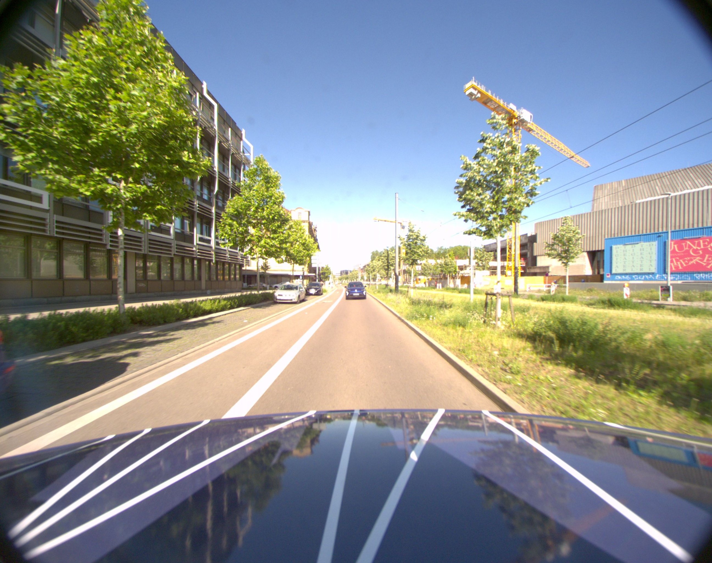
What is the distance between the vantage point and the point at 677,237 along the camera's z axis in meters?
33.0

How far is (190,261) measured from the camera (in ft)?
76.2

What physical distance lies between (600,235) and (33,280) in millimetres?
82096

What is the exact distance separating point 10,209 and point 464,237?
60.0 ft

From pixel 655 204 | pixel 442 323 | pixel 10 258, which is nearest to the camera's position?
pixel 442 323

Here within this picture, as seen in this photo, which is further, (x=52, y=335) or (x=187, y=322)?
(x=187, y=322)

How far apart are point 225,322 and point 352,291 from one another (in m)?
12.2

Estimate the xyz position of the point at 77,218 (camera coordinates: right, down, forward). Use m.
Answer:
(-15.66, -3.69, 13.96)

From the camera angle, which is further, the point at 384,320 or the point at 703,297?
the point at 703,297

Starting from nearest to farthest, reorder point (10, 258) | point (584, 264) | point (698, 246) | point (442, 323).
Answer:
point (442, 323) < point (10, 258) < point (698, 246) < point (584, 264)

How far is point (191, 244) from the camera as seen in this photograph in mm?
21311

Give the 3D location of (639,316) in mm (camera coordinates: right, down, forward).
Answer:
(12106, 1362, 10725)

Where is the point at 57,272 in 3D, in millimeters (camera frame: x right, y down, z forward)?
(-16029, -644, 13349)

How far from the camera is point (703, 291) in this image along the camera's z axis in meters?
21.7

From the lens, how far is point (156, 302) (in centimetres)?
1645

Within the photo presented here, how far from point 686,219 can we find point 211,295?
7655 centimetres

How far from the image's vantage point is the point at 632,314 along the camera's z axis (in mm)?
11520

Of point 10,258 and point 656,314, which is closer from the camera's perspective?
point 656,314

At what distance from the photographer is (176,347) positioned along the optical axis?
21.4 ft

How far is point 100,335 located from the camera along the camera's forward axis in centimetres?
635

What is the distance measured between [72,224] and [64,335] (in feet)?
37.5

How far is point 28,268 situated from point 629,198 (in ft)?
341

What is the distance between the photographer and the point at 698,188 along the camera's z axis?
45400 mm
